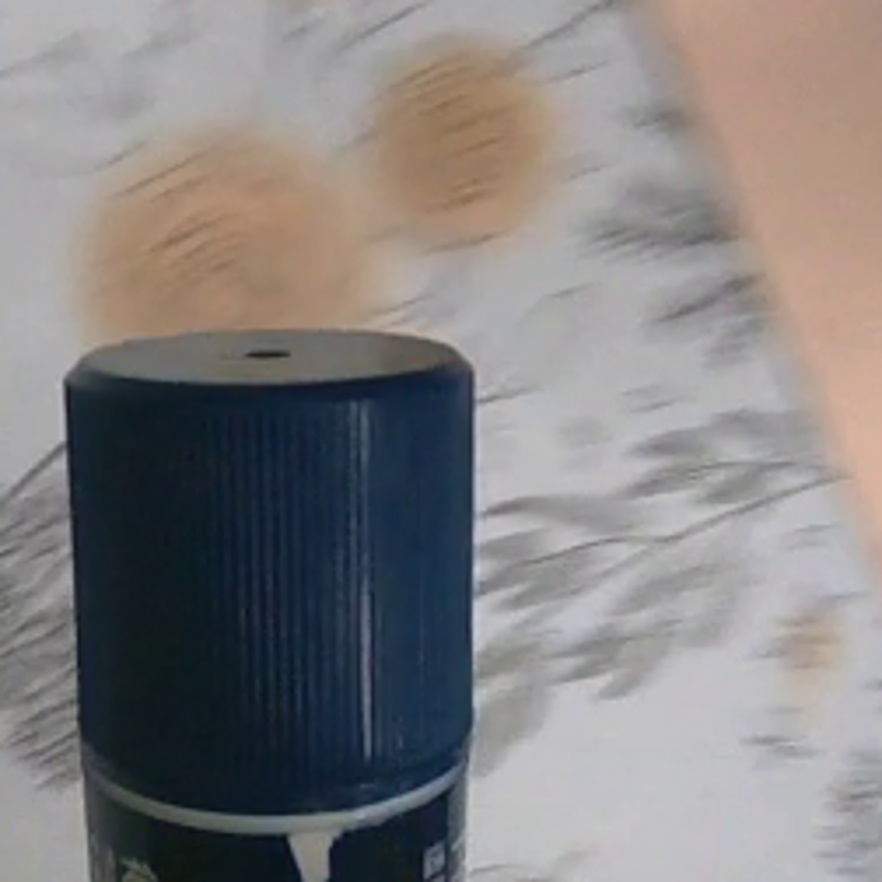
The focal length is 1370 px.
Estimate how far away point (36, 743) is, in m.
0.182
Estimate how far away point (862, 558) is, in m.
0.223
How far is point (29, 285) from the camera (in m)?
0.180
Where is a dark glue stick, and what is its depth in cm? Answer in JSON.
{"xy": [271, 481], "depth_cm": 7.3}
